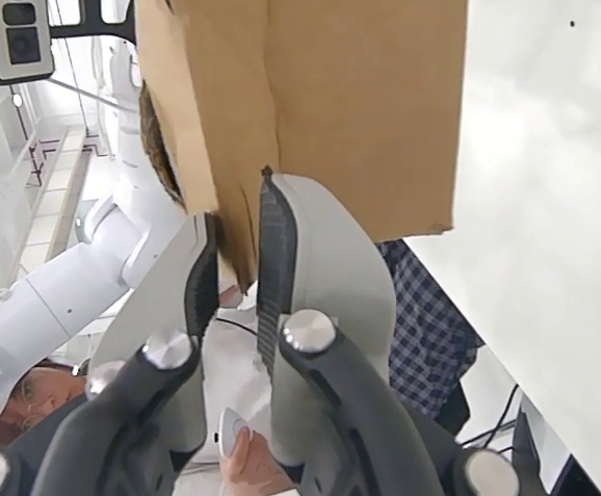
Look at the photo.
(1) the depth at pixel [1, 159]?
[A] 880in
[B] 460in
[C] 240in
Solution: C
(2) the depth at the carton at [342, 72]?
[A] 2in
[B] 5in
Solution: B
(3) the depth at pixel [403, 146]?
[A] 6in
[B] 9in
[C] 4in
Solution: A
